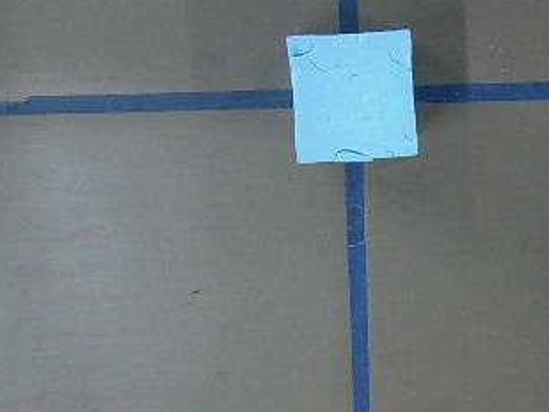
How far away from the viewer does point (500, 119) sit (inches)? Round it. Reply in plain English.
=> 18 inches or so.
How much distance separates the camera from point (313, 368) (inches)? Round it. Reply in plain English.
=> Looks like 19 inches.
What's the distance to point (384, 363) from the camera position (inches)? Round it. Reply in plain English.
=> 19 inches, roughly.
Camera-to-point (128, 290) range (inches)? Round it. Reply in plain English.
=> Its depth is about 19 inches.
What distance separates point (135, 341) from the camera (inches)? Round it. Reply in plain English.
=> The camera is 20 inches from point (135, 341).
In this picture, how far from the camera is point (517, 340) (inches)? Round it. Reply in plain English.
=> The camera is 19 inches from point (517, 340).
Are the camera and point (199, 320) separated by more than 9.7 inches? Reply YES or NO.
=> YES
